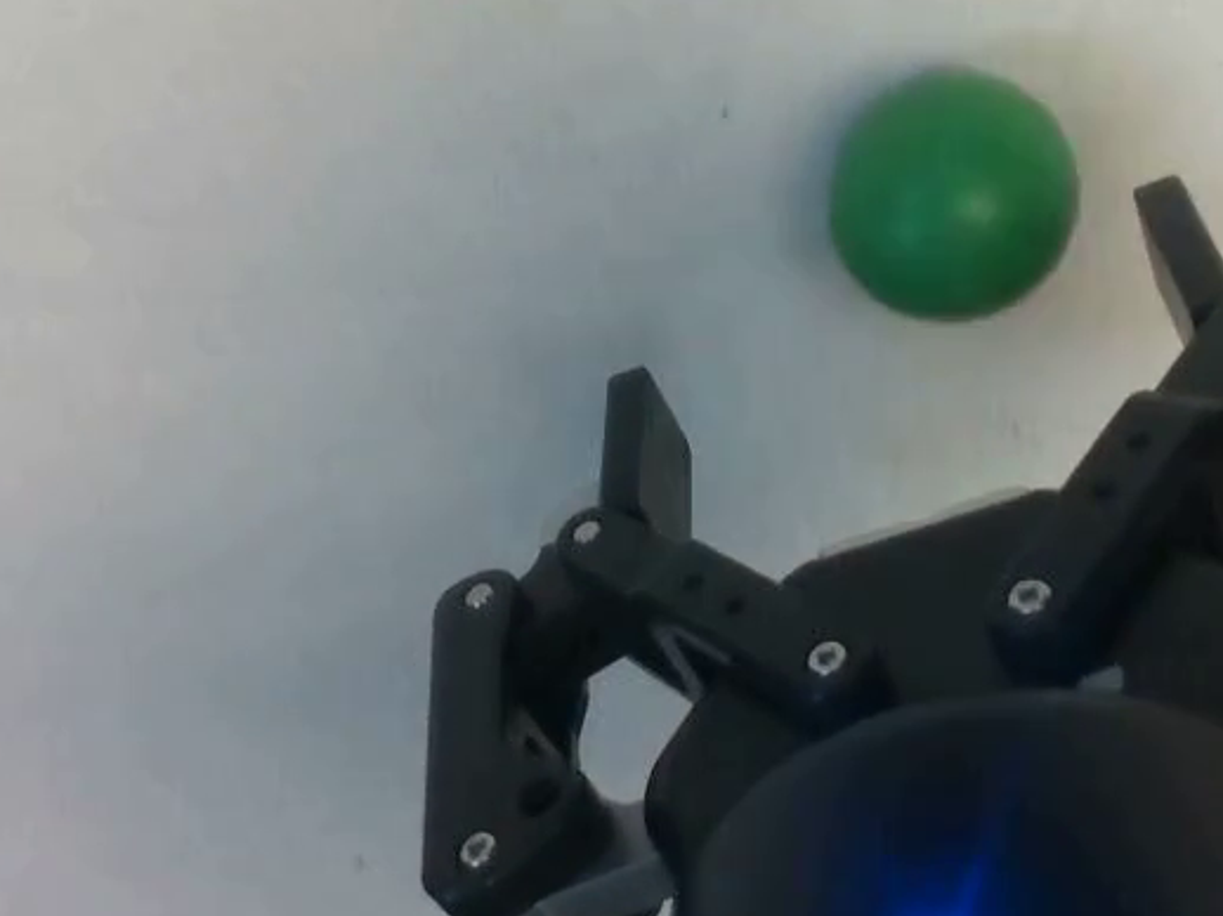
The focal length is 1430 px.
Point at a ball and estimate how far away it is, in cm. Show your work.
Location: (952, 190)
Edges: (953, 69), (953, 319)
Apparent size = 319 − 69 = 250 px
Real size ≈ 4.2 cm
Depth = focal length × real size / apparent size = 1430 × 4.2 / 250 = 24.0 cm
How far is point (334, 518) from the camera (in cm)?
34.3
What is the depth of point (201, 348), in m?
0.311
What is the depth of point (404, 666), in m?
0.377
